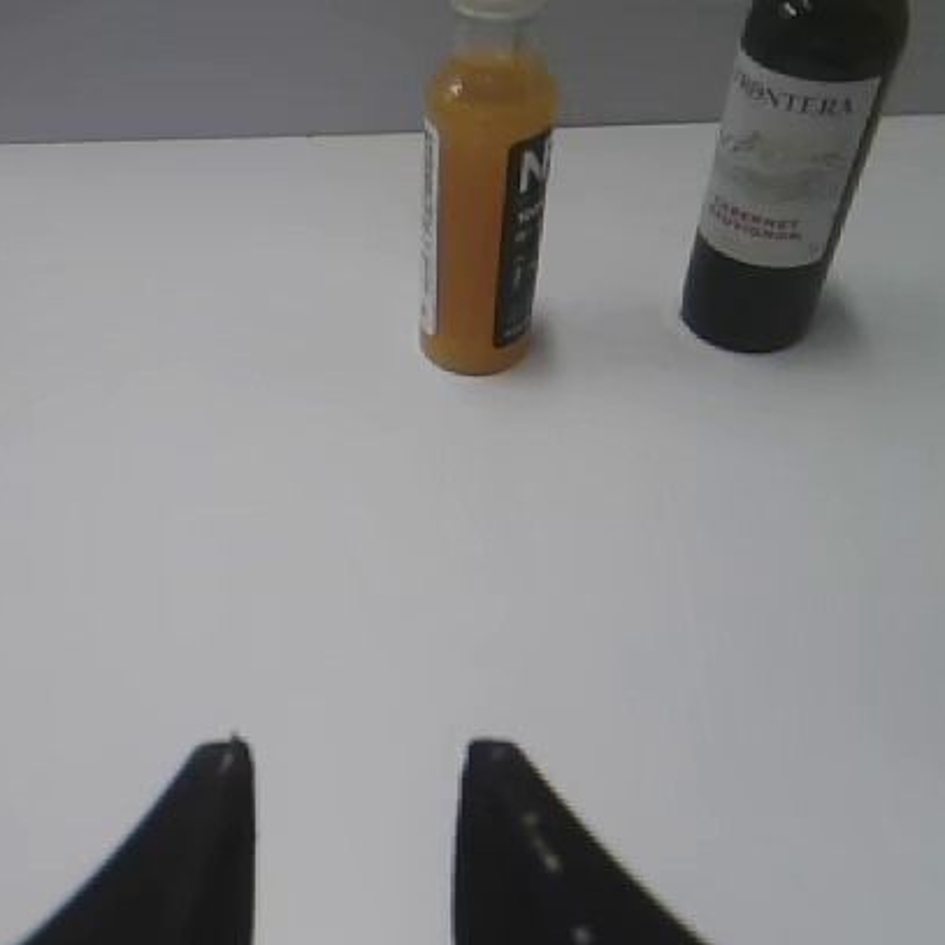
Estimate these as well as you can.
The TCP must translate sideways to align with the orange juice bottle near <491, 196>, by 5.8cm right.
The z-distance from the camera to the orange juice bottle near <491, 196> is 44.7cm.
The Euclidean distance from the gripper fingertips to the dark wine bottle near <795, 172> is 40.9cm.
